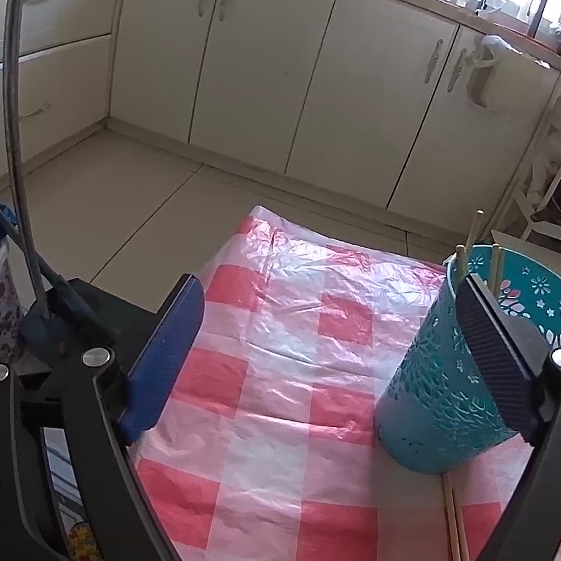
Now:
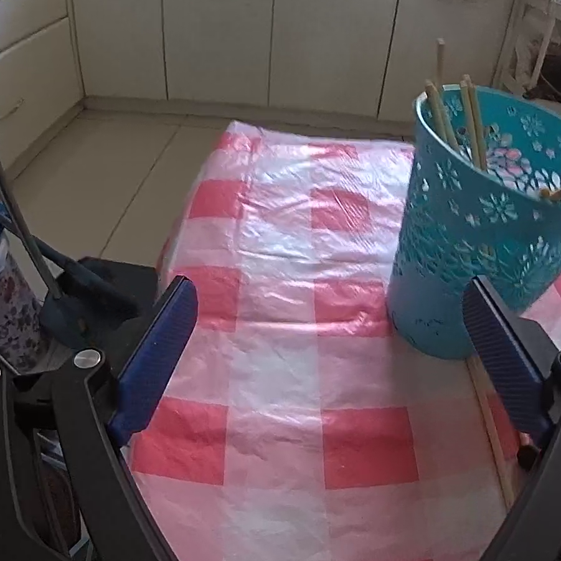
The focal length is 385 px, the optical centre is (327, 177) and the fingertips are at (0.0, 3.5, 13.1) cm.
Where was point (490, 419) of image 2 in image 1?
[453, 528]
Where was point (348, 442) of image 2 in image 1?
[322, 530]
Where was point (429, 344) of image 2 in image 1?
[408, 459]
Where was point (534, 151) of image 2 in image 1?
[536, 307]
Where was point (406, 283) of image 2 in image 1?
[399, 407]
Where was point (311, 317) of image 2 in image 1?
[305, 418]
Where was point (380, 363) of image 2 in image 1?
[361, 468]
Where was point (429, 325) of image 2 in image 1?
[412, 445]
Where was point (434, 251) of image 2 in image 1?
[432, 392]
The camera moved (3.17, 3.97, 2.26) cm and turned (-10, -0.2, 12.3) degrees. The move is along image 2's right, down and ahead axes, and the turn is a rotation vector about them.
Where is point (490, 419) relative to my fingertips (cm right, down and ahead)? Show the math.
In image 1: (453, 528)
Lens distortion: too large to triangulate
Depth ≈ 20.8 cm
Right of the camera ≈ 11.2 cm
Down from the camera ≈ 16.7 cm
Offset = (right, down, depth) - fingertips = (11.2, 16.7, 20.8) - (0.0, 3.5, 13.1) = (11.2, 13.2, 7.7) cm
Between the fingers? no
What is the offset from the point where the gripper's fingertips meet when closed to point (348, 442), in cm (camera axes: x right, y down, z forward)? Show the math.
In image 1: (322, 530)
Lens distortion: too large to triangulate
Depth ≈ 19.4 cm
Right of the camera ≈ 1.3 cm
Down from the camera ≈ 16.2 cm
Offset = (right, down, depth) - fingertips = (1.3, 16.2, 19.4) - (0.0, 3.5, 13.1) = (1.3, 12.7, 6.3) cm
Between the fingers? no
